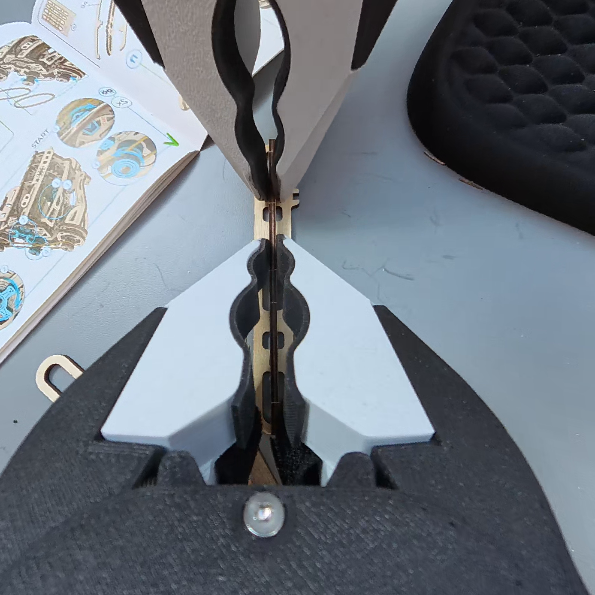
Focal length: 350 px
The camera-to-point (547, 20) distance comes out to 152 millimeters.
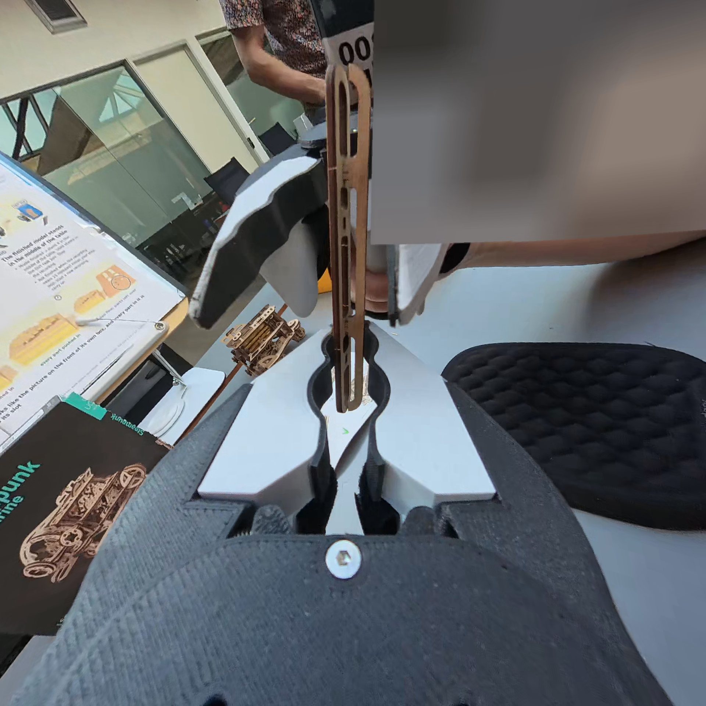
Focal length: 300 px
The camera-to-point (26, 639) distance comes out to 349 millimeters.
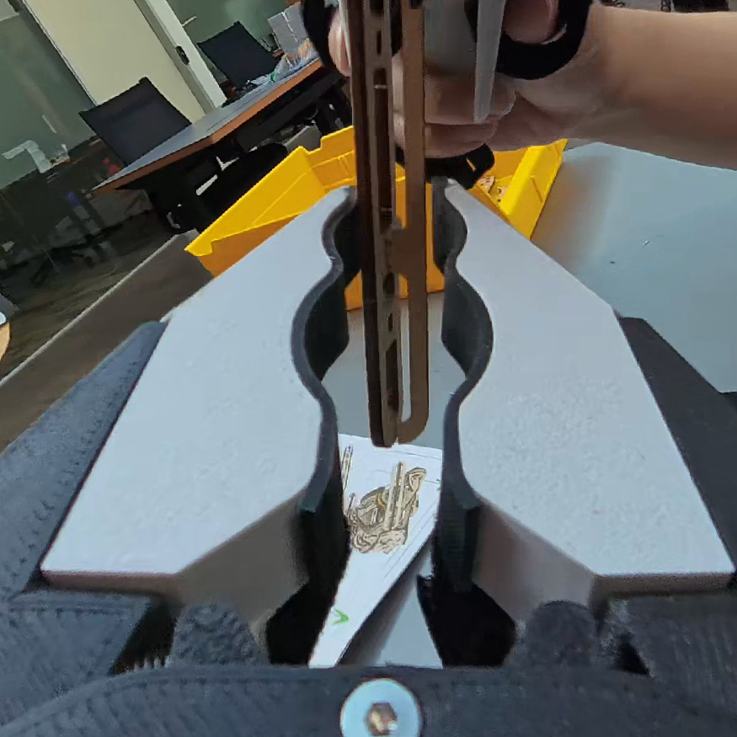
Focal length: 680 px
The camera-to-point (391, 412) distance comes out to 151 millimeters.
